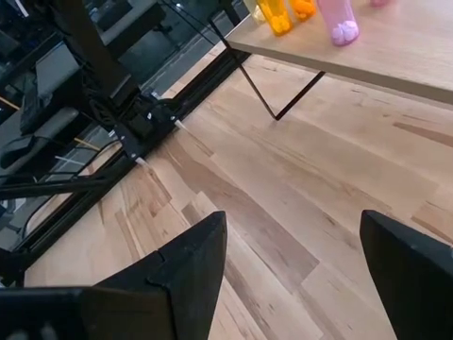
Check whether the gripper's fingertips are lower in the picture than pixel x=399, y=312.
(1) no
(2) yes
1

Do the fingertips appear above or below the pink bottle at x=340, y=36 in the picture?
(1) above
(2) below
2

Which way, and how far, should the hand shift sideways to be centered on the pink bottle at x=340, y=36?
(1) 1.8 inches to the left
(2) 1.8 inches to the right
2

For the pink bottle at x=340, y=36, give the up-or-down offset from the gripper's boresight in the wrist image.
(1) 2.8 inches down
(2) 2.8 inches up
2

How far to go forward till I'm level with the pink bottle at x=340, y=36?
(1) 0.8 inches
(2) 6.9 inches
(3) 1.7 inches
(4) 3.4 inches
2

